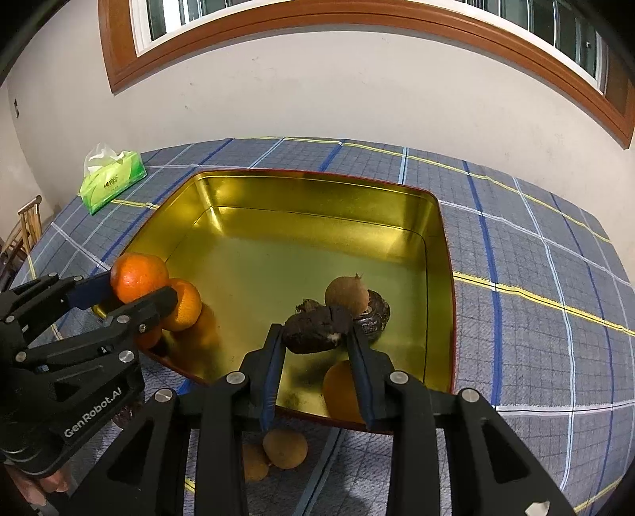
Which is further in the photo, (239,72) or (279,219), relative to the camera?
(239,72)

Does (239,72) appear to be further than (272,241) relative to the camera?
Yes

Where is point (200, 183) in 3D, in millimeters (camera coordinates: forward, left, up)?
(228, 122, 91)

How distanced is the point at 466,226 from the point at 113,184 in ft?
1.79

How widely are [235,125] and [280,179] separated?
0.44 metres

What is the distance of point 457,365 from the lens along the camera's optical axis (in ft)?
0.46

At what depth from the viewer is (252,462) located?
0.10 m

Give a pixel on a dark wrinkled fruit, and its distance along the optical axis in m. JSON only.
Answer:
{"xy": [316, 328], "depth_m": 0.109}

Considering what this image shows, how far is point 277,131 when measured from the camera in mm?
505

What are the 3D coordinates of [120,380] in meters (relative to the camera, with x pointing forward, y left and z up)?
(0.062, 0.073, -0.041)

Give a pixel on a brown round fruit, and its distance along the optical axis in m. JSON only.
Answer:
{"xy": [345, 294], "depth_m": 0.138}

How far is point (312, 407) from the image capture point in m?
0.13

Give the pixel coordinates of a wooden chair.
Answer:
(28, 226)

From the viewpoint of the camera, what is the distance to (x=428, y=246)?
0.19 m

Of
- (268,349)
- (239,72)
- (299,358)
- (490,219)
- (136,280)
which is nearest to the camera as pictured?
(268,349)

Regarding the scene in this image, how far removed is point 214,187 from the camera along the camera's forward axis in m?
0.23

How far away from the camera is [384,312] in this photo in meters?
0.15

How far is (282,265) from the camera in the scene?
0.20m

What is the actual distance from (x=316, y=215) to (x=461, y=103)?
1.357 feet

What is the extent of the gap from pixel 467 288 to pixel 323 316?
142mm
